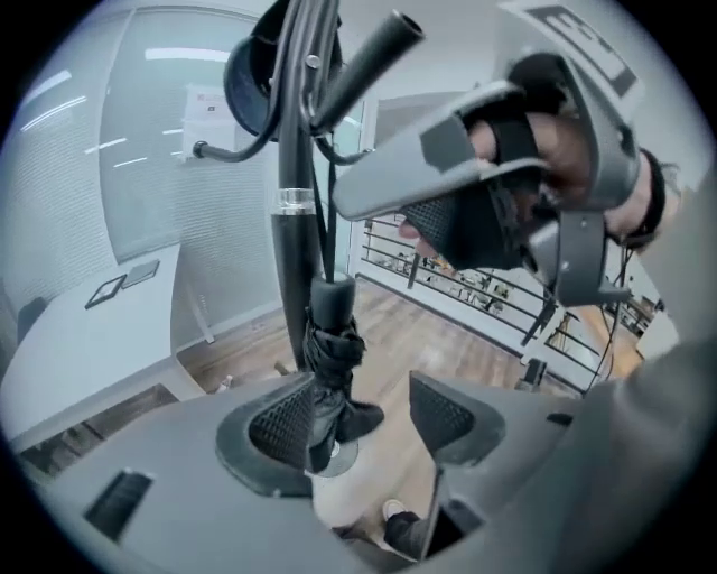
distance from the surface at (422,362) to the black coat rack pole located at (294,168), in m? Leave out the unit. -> 1.365
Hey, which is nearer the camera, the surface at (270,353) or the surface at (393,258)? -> surface at (270,353)
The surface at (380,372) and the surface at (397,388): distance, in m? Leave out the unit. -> 0.156
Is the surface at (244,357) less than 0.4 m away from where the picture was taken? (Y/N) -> N
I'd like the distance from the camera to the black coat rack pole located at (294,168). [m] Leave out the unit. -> 0.122
